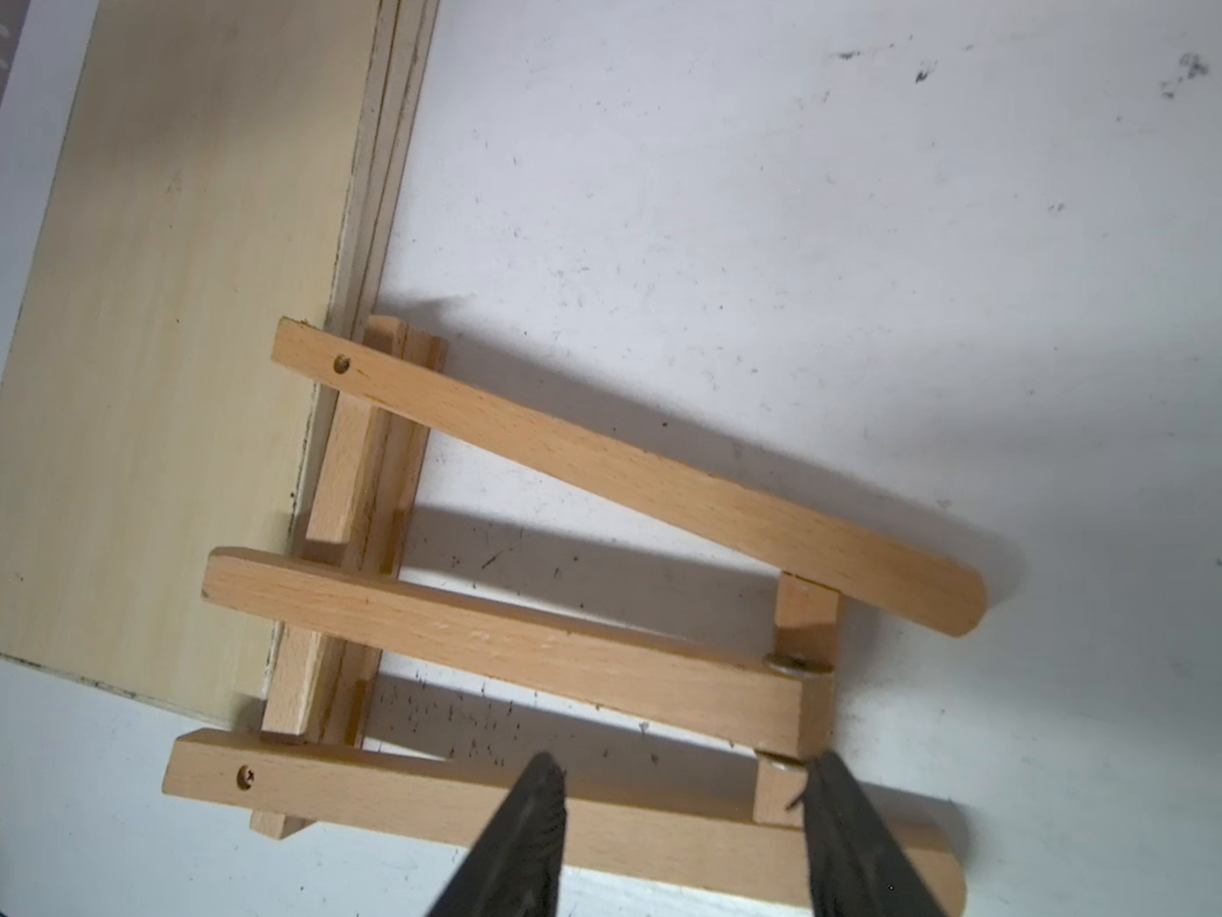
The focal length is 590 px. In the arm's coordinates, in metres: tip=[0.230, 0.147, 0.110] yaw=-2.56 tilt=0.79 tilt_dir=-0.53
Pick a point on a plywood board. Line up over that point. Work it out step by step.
Plywood board: at (153, 432)
Spot straight below the gripper: (786, 715)
Gap right in the image ≈ -0.332 m
Gap up in the image ≈ 0.101 m
Image right, in the arm's axes = (cos(yaw), sin(yaw)) = (cos(-2.56), sin(-2.56)) = (-0.836, -0.549)
Image up, in the arm's axes = (-sin(yaw), cos(yaw)) = (0.549, -0.836)
Move = gap right · image right + gap up · image up = -0.332 · (-0.836, -0.549) + 0.101 · (0.549, -0.836) = (0.333, 0.098) m
Target = tip + move = (0.230, 0.147) + (0.333, 0.098) = (0.563, 0.245) m
Distance to move = √(0.333² + 0.098²) = 0.347 m
Already lined up (within 0.02 m)? 0.347 ≥ 0.02, so no
